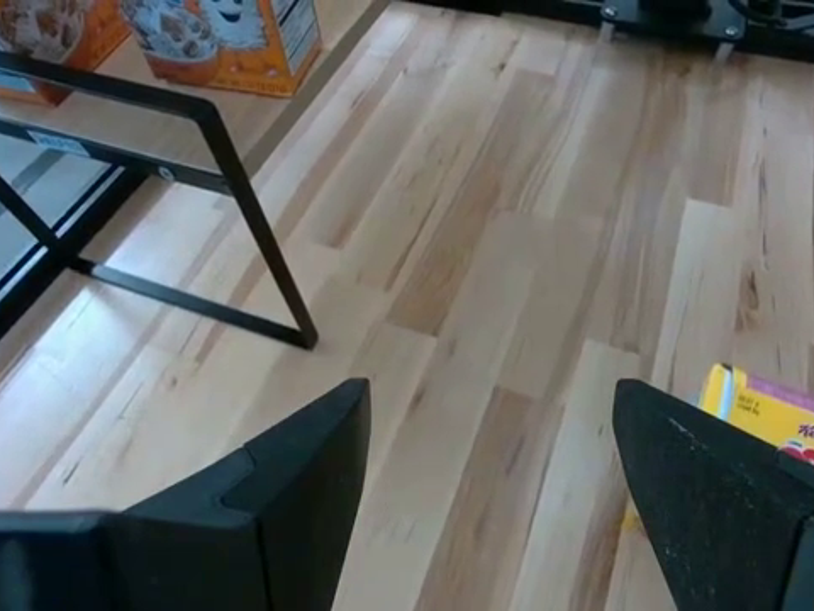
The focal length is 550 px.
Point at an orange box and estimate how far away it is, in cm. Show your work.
Location: (239, 44)
Edge pixels: (143, 48), (319, 48)
Size in pixels = 319 - 143 = 176 px
Actual size ≈ 7.9 cm
Depth = focal length × actual size / size in pixels = 550 × 7.9 / 176 = 24.7 cm
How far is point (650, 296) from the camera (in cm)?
36.6
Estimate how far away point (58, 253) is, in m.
0.384
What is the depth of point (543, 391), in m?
0.332
